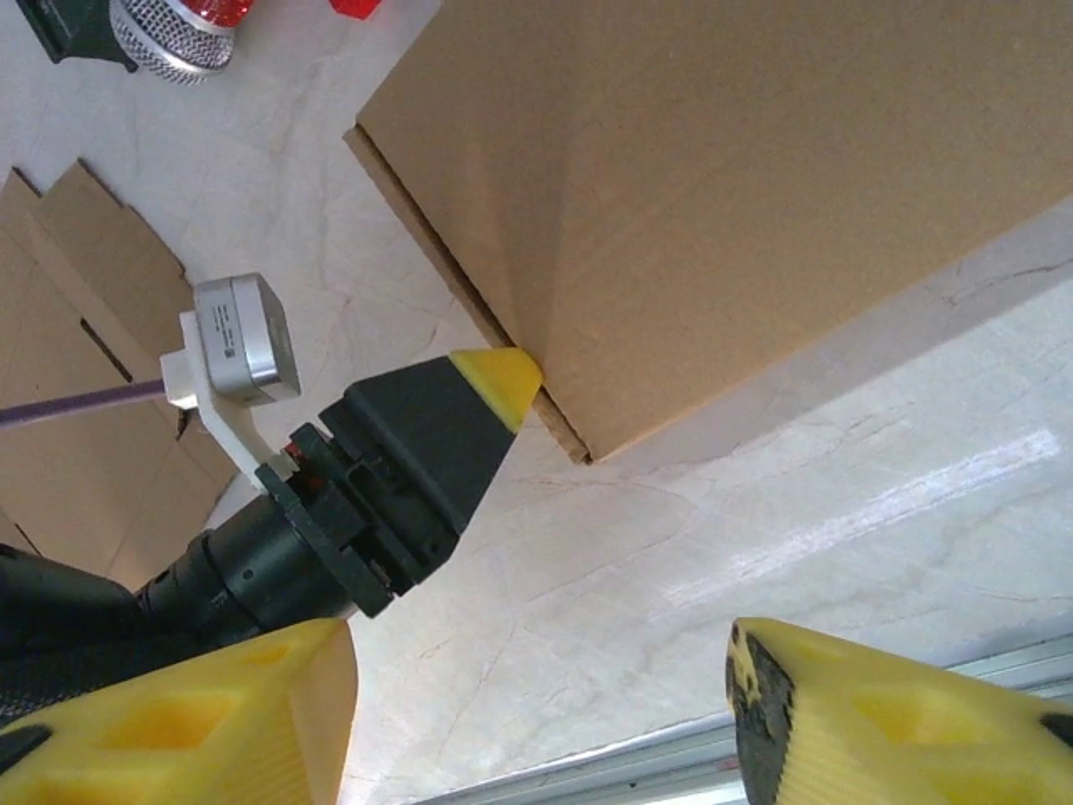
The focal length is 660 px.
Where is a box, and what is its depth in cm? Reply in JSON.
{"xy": [755, 168], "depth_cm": 19.9}
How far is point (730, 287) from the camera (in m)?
0.211
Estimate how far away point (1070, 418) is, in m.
0.222
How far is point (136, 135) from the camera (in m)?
0.376
